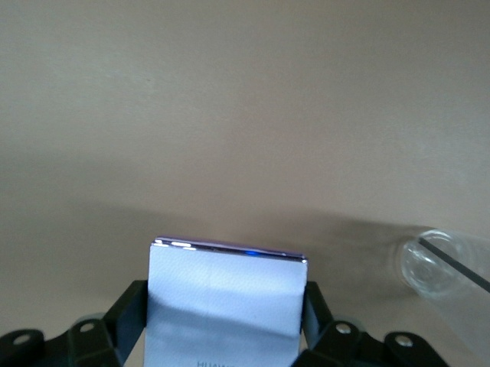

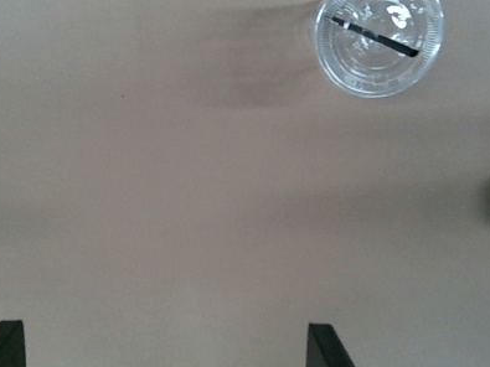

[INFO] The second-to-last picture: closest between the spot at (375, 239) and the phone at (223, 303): The phone at (223, 303).
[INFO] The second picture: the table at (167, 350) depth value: 63 cm.
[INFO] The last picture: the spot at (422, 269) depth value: 61 cm.
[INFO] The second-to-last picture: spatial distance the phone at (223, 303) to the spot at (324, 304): 5 cm.
